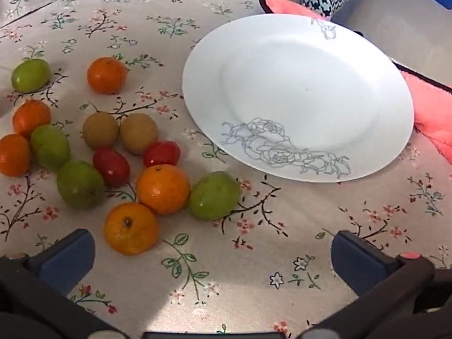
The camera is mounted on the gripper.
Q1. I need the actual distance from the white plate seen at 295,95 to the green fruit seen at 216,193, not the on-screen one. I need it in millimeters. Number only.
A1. 133

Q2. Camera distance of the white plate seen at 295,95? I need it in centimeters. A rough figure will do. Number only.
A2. 31

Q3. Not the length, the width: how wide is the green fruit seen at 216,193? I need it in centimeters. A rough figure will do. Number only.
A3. 3

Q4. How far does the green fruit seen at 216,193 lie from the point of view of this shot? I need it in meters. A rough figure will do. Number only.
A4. 0.22

